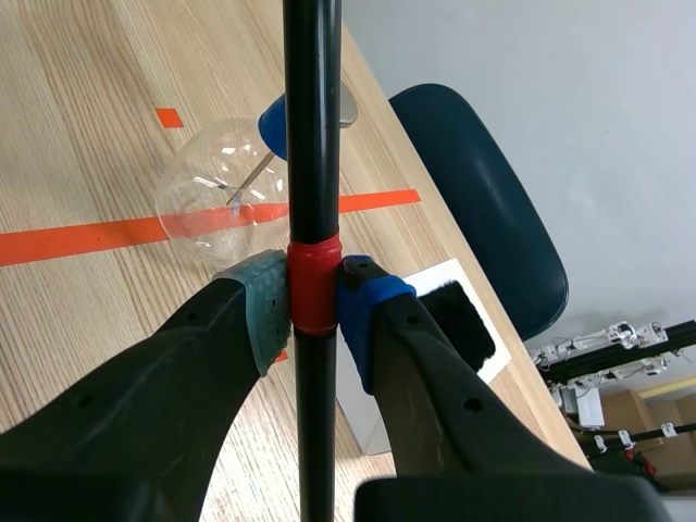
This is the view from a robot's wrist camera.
how far past the point at (290, 392) is the point at (613, 414), depth-wise
Give it in cm. Digits only.
Answer: 184.8
Can you tell how far the point at (653, 139) is from the camera, in cm? Digits only.
Answer: 122.1
what's the gap in depth from the point at (98, 294) to the point at (678, 457)
Give it in cm. Digits only.
Answer: 177.2
In this picture, how far from the camera is the point at (117, 265), in cm? Digits only.
Answer: 27.8
How far away from the viewer does the point at (409, 364) sit, in cm? Digits only.
Answer: 7.8
what's the real distance the point at (409, 364) to the point at (290, 392)
Give it in cm. Digits only.
Answer: 26.7
Judging from the image, how far is the point at (678, 457) from the point at (117, 265), in cm? Digits only.
Answer: 264.0
